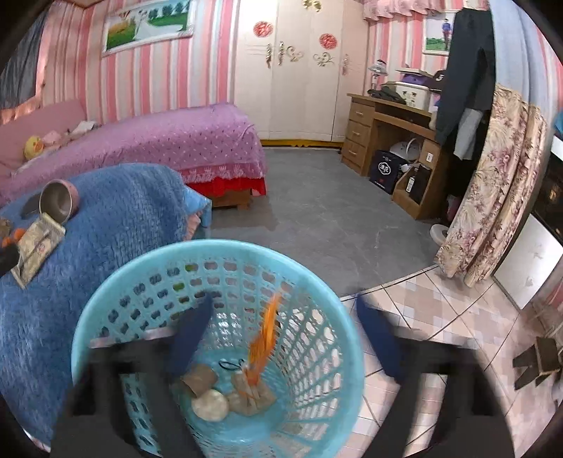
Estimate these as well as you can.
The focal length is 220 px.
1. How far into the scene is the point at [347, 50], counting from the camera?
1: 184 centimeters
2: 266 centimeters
1
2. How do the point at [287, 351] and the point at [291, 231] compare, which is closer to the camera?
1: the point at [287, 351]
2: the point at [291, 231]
1
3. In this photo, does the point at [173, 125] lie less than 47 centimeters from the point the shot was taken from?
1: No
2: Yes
1
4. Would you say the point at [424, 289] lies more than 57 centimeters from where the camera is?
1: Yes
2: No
1
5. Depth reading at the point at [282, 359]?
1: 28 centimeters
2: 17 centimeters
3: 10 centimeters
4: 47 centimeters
1
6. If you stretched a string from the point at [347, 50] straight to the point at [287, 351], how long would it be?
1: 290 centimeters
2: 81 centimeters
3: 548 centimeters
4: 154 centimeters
1
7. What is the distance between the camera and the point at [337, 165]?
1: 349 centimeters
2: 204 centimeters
2
